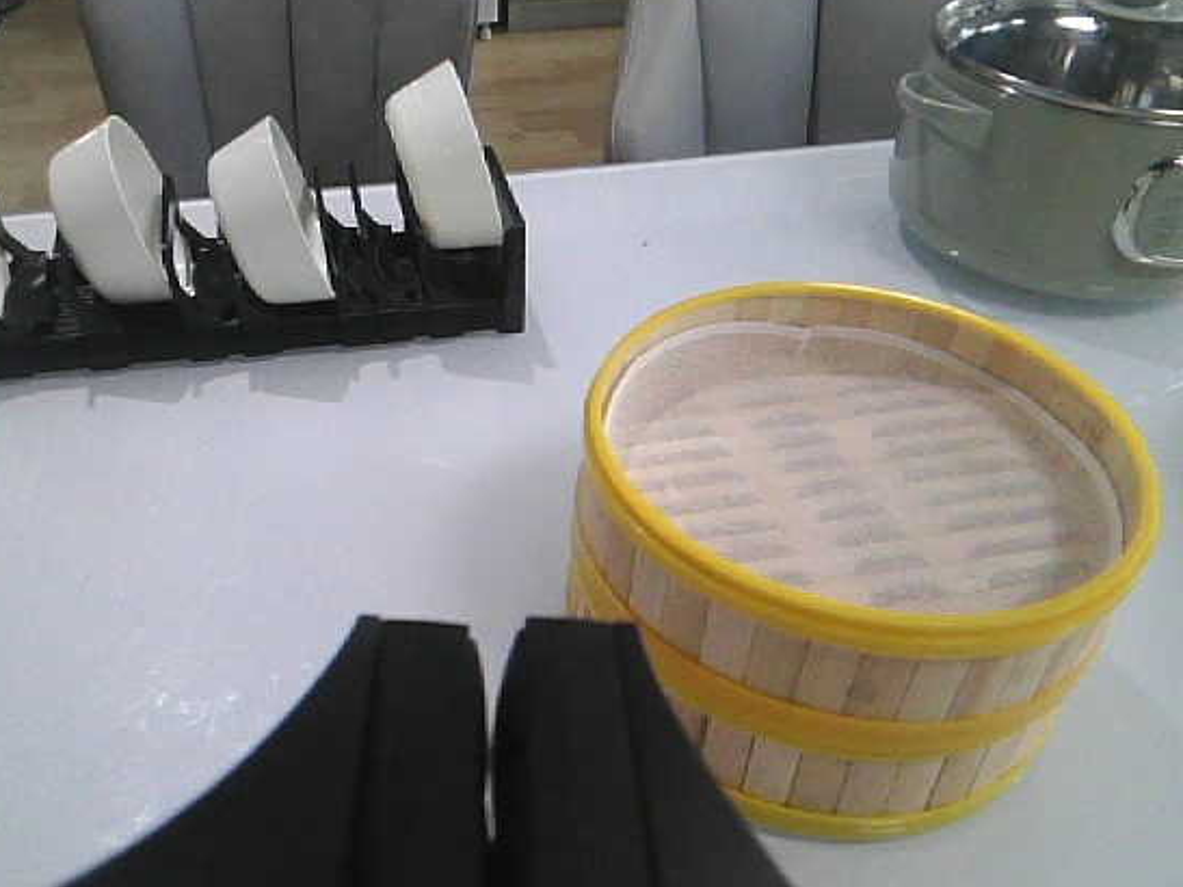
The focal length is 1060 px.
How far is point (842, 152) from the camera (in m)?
0.929
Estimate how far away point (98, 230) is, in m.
0.628
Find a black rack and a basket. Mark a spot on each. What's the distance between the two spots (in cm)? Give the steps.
Black rack: at (401, 288), depth ≈ 71.0 cm
Basket: at (868, 518), depth ≈ 43.7 cm
Difference across the image ≈ 25.6 cm
Depth difference = 71.0 − 43.7 = 27.3 cm
Total distance = √(difference across the image² + depth difference²) = √(25.6² + 27.3²) = 37.4 cm
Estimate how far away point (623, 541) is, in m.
0.406
